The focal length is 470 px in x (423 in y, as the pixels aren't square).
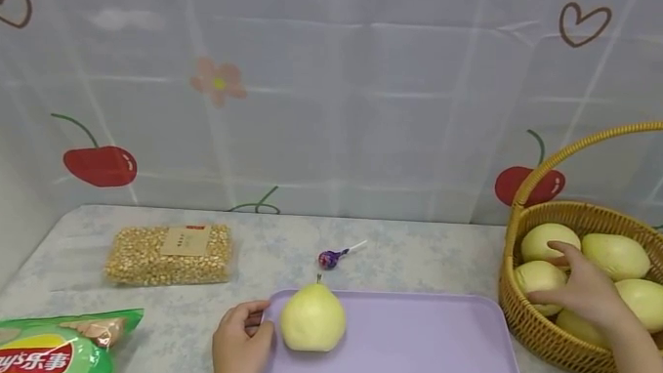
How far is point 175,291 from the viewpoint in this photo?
61.2cm

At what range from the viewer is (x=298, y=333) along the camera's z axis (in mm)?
496

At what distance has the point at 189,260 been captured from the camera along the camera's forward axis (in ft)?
1.979

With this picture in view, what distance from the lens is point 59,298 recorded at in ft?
1.957

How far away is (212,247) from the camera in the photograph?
0.627 meters

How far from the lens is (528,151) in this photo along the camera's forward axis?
2.061ft

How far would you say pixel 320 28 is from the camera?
548 mm

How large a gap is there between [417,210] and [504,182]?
13.8 cm

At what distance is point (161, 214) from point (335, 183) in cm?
27.9

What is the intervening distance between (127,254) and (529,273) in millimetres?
508

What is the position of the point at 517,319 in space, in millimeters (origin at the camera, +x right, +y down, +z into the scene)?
(221, 176, 526)

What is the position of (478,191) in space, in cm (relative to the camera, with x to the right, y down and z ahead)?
(21.7, 1.0, 68.2)

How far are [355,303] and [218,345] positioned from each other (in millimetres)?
187

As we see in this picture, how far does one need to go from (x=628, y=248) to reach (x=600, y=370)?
0.641ft

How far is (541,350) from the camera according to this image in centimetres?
50.6

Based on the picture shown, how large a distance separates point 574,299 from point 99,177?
0.665 m

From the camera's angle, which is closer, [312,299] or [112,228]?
[312,299]

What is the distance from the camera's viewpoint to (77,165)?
2.306ft

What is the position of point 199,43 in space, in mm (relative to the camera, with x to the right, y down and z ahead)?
(-150, -178, 568)
